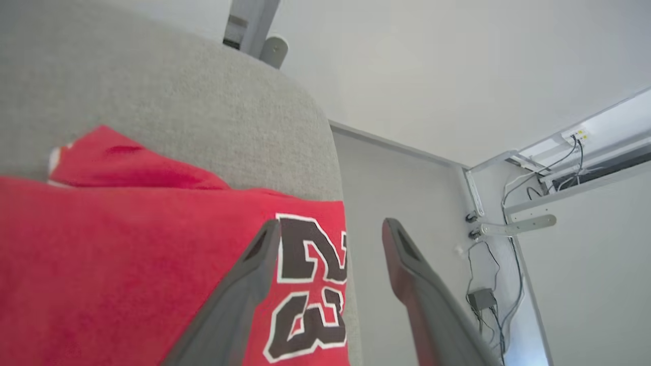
Query: Compared with the spot at pixel (138, 94), is the spot at pixel (220, 28) farther from the camera?
Result: Yes.
Query: Say the depth of the spot at pixel (116, 79). (in meters)
Result: 0.222 meters.
Query: Depth of the spot at pixel (456, 316) from the viewer (meters)?
Result: 0.063 meters.
Query: How far is the spot at pixel (68, 53) from me, looking through this camera (meters)?
Result: 0.209 meters.
